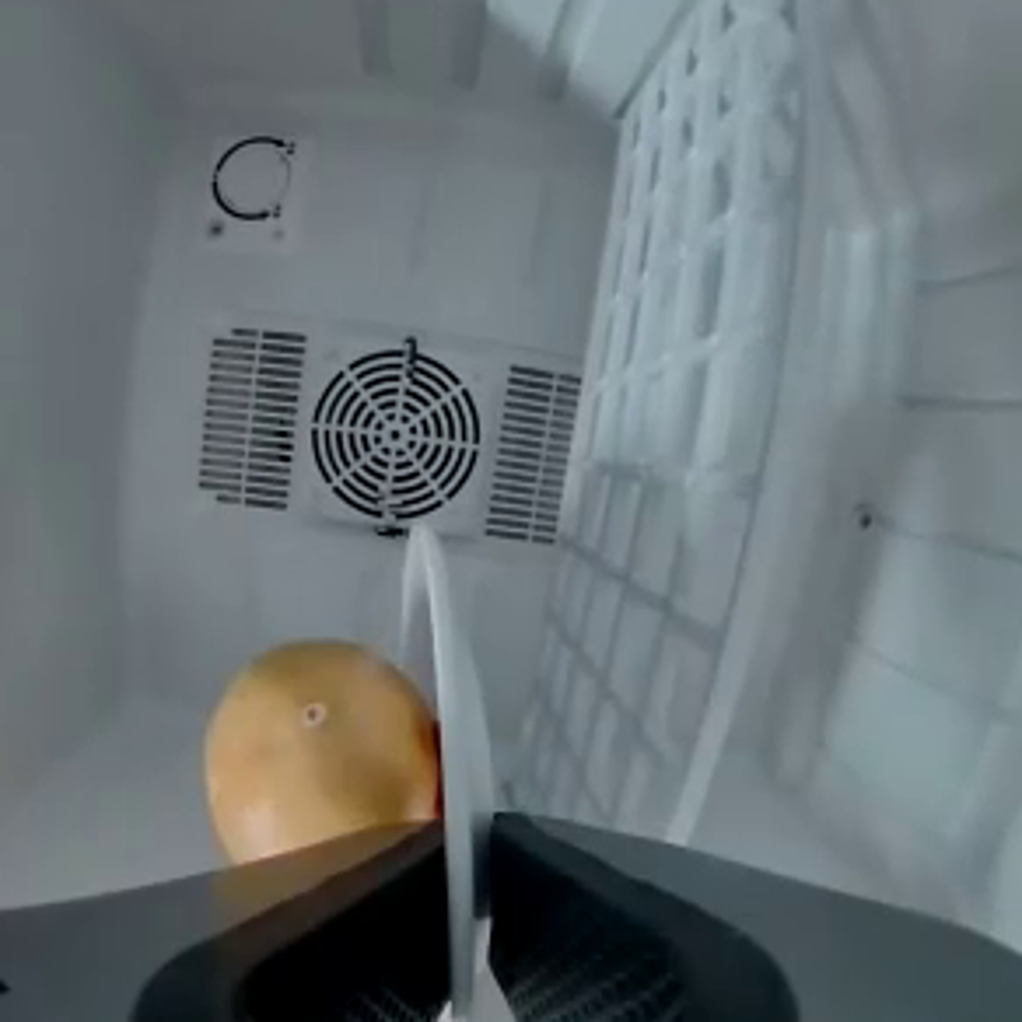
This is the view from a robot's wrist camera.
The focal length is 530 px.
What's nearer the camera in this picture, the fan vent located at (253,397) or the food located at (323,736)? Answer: the food
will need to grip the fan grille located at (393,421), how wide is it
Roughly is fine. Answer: 8 cm
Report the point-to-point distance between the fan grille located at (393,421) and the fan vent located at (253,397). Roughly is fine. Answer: 7 cm
